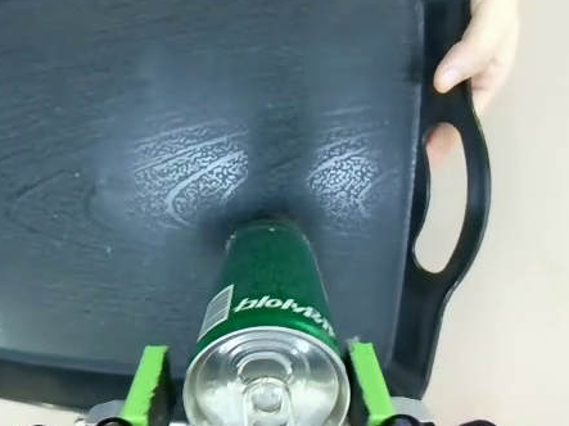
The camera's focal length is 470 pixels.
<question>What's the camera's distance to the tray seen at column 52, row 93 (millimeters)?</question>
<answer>292</answer>
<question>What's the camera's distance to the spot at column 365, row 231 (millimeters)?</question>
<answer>320</answer>
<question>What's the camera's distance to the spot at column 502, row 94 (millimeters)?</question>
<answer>431</answer>
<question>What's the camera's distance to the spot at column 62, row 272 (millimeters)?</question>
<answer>321</answer>
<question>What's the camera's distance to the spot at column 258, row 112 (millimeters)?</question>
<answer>301</answer>
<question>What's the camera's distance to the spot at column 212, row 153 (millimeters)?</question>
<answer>306</answer>
